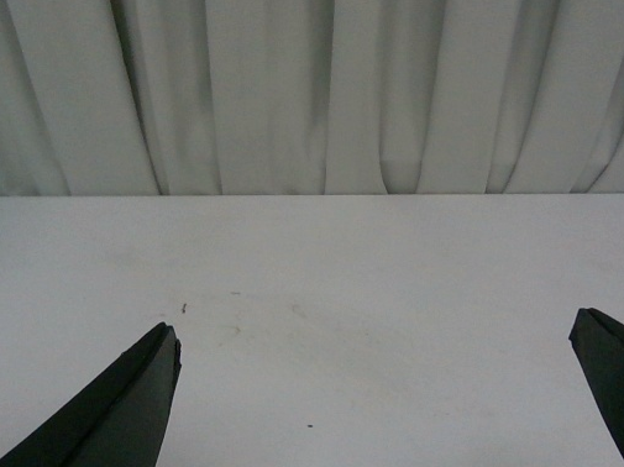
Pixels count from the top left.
How far does the camera sit from the surface at [155, 127]? Round it. I'd estimate 58 cm.
How far does the camera sit from the surface at [185, 214]? Round it. I'd estimate 65 cm.
How far does the camera sit from the surface at [57, 361]? Round it. I'd estimate 43 cm.
How far does the camera sit from the surface at [520, 431]? Round it. I'd estimate 37 cm.
How far does the camera sit from the surface at [185, 281]? Round it. I'd estimate 53 cm.
How far does the camera sit from the surface at [445, 318]? Round it. I'd estimate 48 cm.
